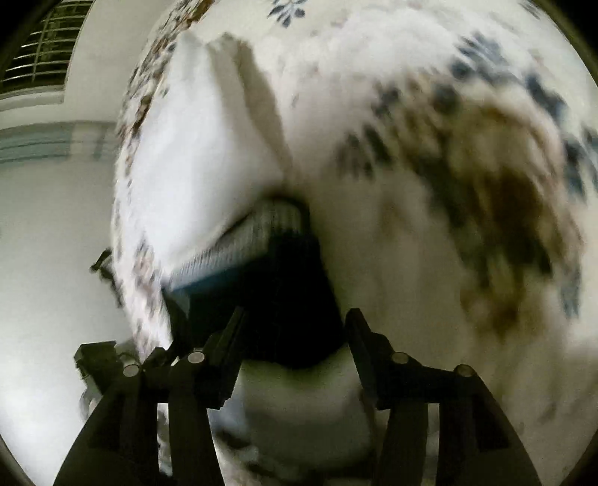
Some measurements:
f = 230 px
The distance between the lens and the spot at (404, 148) is 14 centimetres.
The distance between the lens and the spot at (440, 232) is 13 centimetres.
The distance between the lens and the spot at (394, 278) is 15 centimetres.
The distance between the lens and the spot at (343, 165) is 17 centimetres.
The distance between the lens and the spot at (486, 214) is 11 centimetres.
The distance between the lens and the spot at (406, 97) is 13 centimetres.
